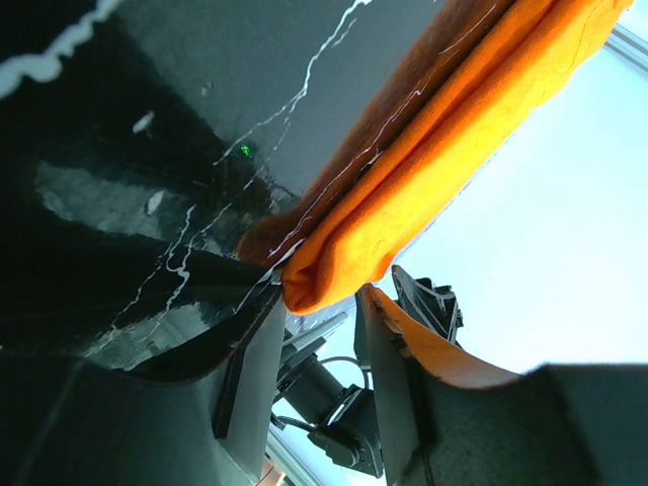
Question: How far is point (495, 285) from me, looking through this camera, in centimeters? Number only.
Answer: 73.8

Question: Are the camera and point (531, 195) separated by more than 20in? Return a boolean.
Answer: True

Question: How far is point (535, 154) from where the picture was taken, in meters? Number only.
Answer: 0.740

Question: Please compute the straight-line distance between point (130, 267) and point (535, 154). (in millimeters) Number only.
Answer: 818

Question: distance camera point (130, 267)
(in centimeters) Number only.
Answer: 6.6

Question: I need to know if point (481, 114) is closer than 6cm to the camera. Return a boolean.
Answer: False

